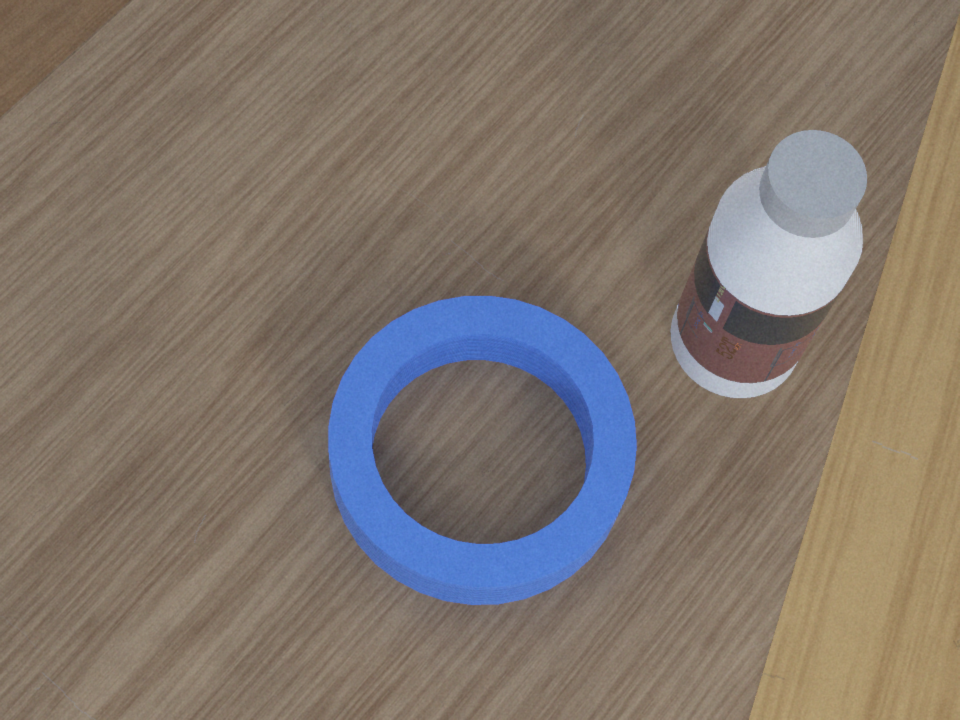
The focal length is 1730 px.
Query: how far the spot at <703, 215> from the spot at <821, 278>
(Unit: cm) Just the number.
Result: 11.8
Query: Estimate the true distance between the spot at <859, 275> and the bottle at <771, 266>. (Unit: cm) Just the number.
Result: 12.1
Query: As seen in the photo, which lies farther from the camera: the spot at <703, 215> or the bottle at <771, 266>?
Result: spot at <703, 215>
